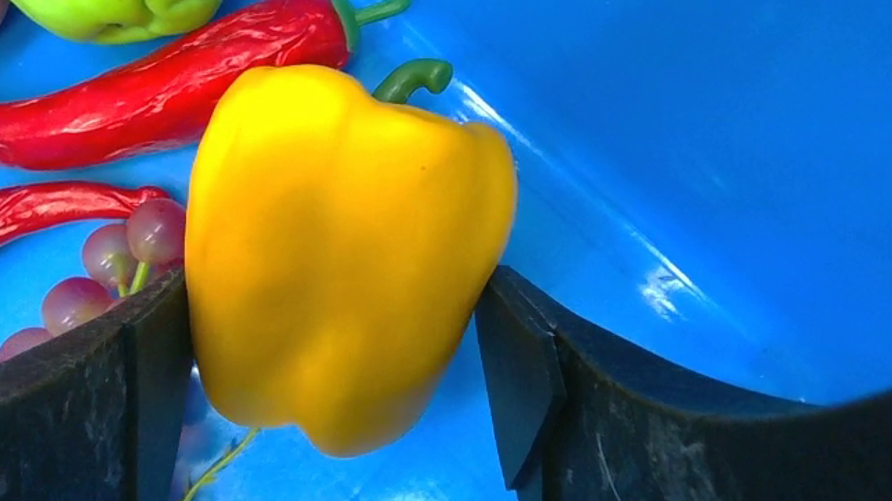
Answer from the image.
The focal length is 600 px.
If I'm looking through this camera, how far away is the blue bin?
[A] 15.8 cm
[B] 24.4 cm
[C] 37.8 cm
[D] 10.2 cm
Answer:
[A] 15.8 cm
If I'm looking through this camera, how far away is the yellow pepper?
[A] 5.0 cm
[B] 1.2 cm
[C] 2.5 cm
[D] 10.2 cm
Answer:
[D] 10.2 cm
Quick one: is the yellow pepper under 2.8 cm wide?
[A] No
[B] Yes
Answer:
[A] No
